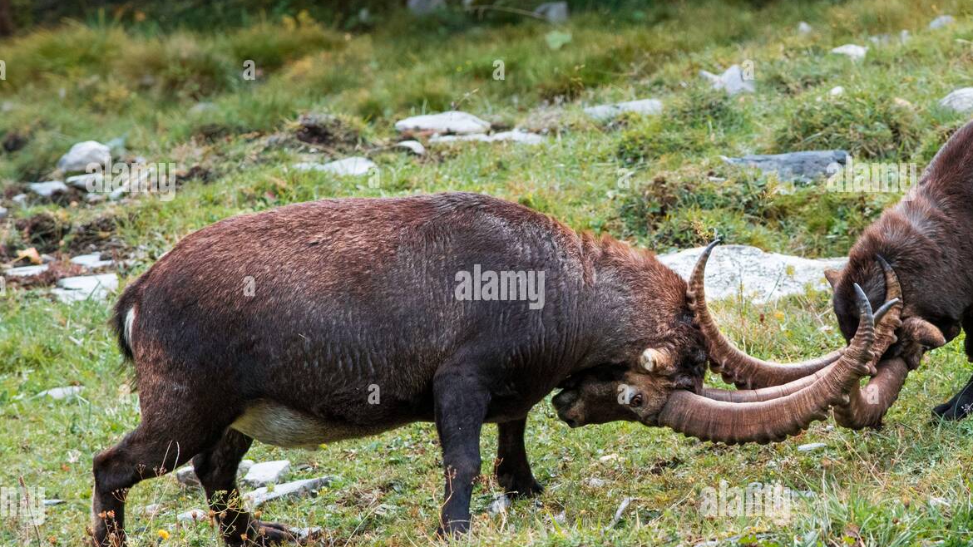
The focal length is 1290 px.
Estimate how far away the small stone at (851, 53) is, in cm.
1379.7
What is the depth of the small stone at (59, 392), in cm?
957.8
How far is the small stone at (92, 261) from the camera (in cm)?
1171.9
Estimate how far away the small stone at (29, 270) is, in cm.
1160.2
